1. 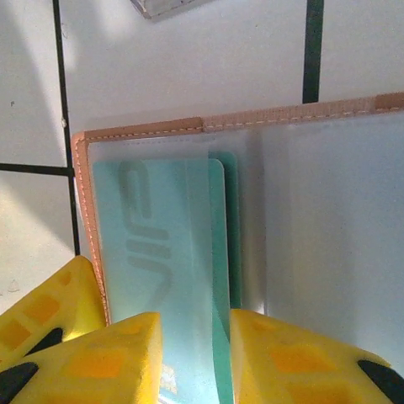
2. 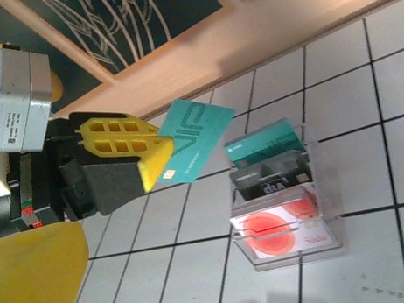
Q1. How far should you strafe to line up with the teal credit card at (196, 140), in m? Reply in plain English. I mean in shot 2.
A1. About 0.042 meters left, I think.

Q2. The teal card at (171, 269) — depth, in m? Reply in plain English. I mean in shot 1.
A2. 0.103 meters or so.

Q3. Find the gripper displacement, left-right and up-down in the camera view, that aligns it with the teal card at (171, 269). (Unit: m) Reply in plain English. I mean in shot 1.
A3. About 0.007 meters left and 0.009 meters up.

